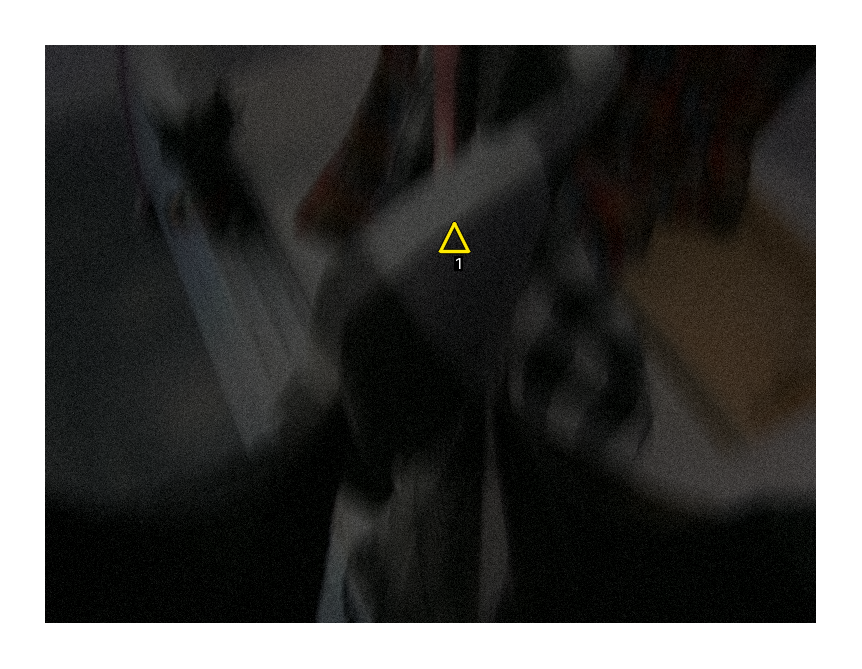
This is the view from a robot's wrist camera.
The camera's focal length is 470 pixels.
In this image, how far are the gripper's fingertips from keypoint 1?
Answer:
The gap between the jaw tips and keypoint 1 is about 7.0cm.
